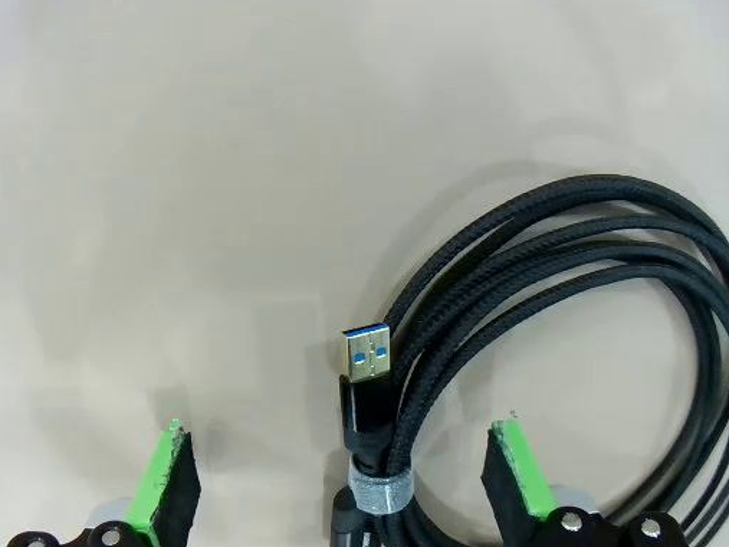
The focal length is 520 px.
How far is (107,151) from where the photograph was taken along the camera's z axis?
4.99 inches

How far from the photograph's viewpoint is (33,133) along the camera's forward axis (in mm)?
122

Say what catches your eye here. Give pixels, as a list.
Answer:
- coiled cable (450, 327)

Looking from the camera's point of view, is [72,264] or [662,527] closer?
[662,527]

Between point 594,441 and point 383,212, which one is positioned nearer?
point 383,212

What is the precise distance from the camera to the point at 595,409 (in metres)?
0.160

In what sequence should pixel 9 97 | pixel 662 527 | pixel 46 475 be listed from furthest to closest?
pixel 46 475
pixel 9 97
pixel 662 527

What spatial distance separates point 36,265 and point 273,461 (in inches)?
3.66

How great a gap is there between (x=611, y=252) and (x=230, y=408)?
12.1 cm

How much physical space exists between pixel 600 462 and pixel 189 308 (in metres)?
0.148

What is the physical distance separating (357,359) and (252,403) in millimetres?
41

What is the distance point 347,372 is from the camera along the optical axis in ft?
0.421

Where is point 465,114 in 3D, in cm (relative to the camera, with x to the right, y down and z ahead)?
(2.7, -4.3, 13.5)

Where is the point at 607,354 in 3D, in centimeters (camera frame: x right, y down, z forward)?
(7.9, 2.5, 15.6)

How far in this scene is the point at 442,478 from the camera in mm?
159

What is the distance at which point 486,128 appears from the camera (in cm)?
13.6

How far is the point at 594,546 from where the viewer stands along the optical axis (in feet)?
0.299

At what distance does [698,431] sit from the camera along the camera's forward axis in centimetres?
16.6
